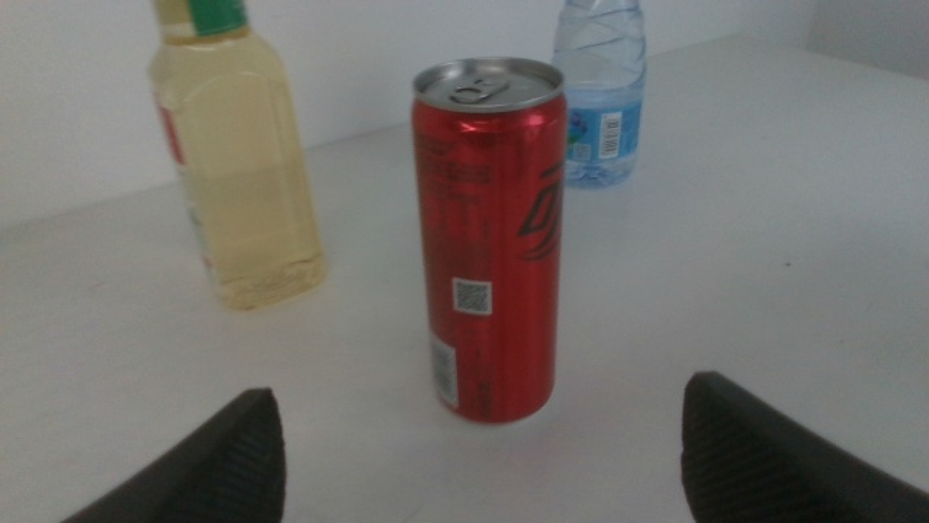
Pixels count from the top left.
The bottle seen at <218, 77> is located 25.3 cm from the end effector's fingertips.
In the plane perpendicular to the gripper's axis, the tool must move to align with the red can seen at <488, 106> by 0.4 cm to the right and 4.3 cm up.
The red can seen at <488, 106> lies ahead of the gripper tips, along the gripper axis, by 11.4 cm.
